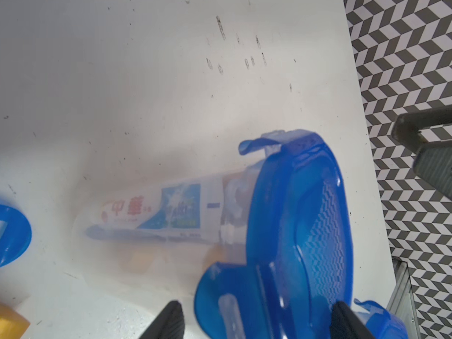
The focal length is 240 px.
Question: Across and up/down, how far is the blue lid at pixel [393, 331] from where the TCP is pointing (m)? A rough figure will do.
Answer: Move 0.09 m to the right and 0.06 m down.

Question: how far is the blue lid at pixel [393, 331] in front of gripper along the direction its pointing
Use m. A rough figure will do.
Answer: I'd say 0.03 m.

